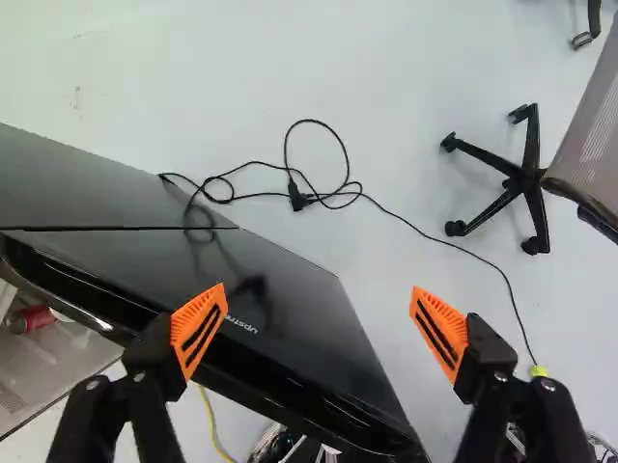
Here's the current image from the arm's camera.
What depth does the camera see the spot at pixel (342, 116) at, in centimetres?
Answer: 99.3 centimetres
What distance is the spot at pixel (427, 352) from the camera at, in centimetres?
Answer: 104.6 centimetres
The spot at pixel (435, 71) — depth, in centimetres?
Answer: 99.3 centimetres
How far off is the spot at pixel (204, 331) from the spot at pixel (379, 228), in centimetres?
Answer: 94.5 centimetres
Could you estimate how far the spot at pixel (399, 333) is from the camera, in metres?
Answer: 1.038 metres
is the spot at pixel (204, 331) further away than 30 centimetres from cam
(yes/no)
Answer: no
